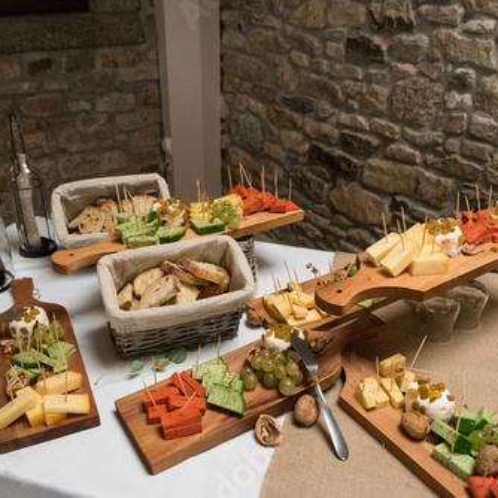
[request] Which lies at a shorter distance from the camera: the stone block located at <407, 181> or the long wooden platter located at <254, 403>?
[reply] Closer: the long wooden platter
